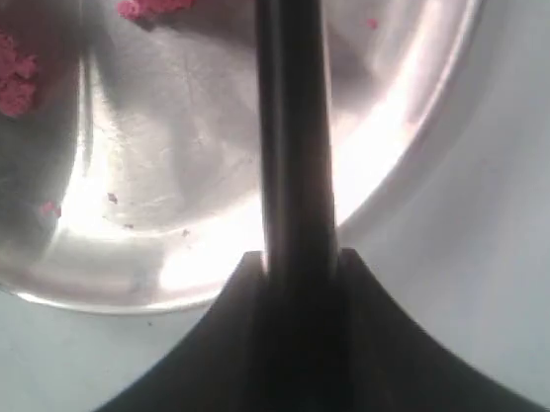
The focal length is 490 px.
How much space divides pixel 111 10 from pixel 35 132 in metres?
0.053

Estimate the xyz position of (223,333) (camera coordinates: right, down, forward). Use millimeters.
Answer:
(-9, 22, 85)

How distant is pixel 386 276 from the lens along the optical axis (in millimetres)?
157

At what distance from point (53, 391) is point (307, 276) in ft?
0.474

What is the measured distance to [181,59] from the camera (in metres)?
0.164

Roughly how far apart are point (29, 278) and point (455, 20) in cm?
17.3

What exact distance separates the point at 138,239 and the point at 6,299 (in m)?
0.063

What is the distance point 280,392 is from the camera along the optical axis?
0.104 metres

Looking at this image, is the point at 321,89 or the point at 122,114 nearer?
the point at 321,89

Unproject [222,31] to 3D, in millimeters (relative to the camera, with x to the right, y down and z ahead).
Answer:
(-17, -57, 158)

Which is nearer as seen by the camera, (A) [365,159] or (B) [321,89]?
(B) [321,89]

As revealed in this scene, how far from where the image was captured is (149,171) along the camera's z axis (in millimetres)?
173

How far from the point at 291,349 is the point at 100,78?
0.396 feet

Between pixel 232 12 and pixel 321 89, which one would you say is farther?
pixel 232 12

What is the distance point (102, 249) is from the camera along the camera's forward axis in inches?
7.15

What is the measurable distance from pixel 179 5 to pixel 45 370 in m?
0.147

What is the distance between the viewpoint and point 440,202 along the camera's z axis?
150 mm

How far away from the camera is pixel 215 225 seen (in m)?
0.169

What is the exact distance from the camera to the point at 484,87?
0.142 metres

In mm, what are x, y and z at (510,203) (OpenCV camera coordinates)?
(70, -1, 145)

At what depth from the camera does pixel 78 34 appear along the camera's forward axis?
0.565 feet
